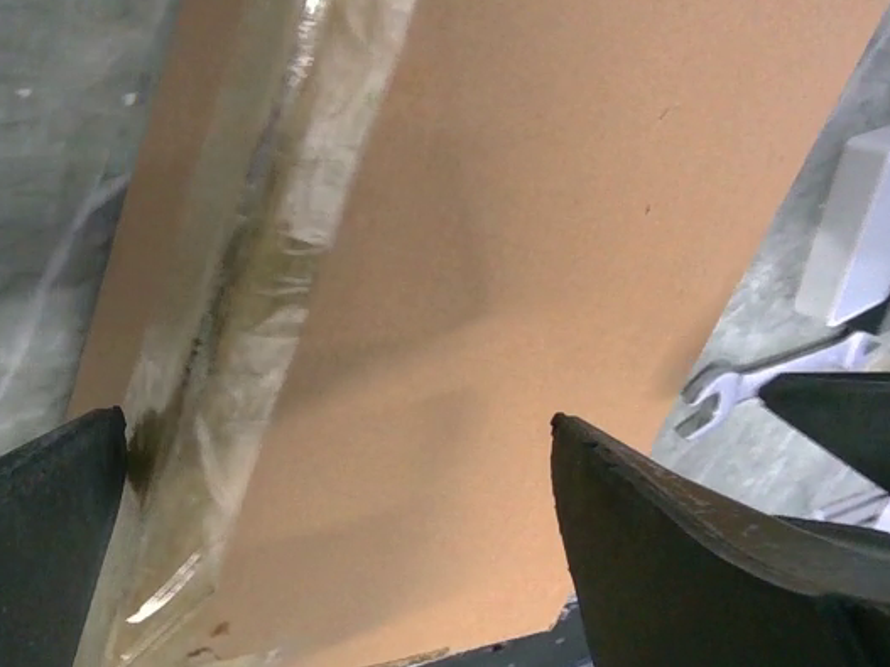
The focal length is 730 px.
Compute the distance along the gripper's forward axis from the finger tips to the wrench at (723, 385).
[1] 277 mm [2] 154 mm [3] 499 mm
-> [2]
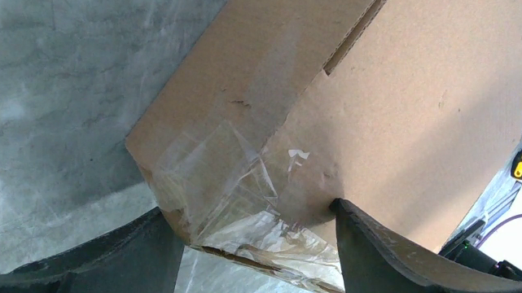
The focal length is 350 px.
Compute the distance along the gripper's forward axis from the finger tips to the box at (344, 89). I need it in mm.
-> 9 mm
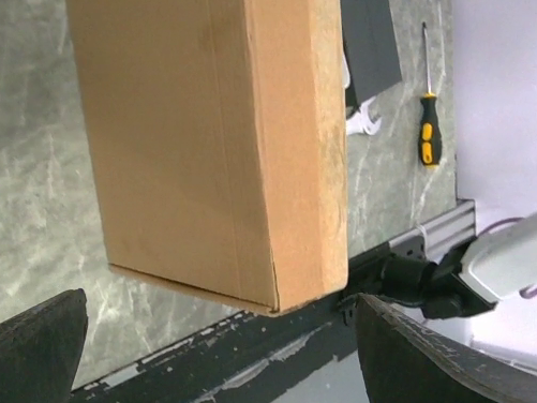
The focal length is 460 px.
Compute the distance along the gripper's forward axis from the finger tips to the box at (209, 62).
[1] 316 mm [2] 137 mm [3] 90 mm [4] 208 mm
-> [2]
